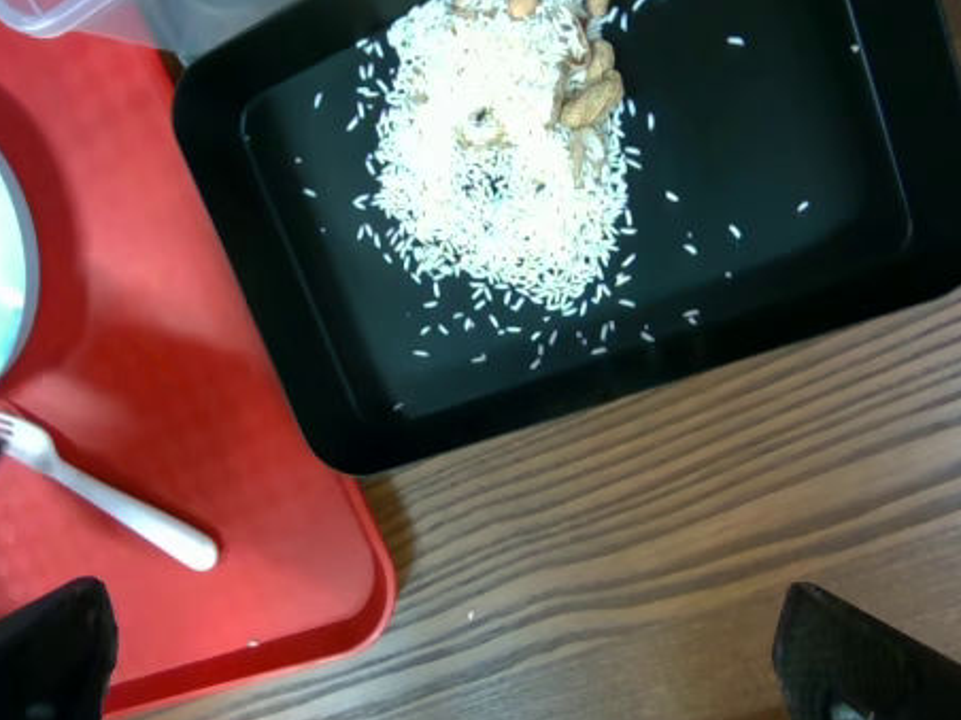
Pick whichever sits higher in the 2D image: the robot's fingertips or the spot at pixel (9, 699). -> the robot's fingertips
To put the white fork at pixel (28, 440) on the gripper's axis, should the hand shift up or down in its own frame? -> down
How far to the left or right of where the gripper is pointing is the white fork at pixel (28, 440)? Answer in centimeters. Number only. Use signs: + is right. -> -23.1
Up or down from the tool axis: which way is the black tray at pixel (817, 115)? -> up
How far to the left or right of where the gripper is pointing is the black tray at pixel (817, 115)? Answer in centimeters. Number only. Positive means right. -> +14.2
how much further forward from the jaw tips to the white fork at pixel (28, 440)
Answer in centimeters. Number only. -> 25.3
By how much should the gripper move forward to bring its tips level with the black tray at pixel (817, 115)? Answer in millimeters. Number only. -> 209
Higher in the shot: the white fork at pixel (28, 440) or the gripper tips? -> the white fork at pixel (28, 440)
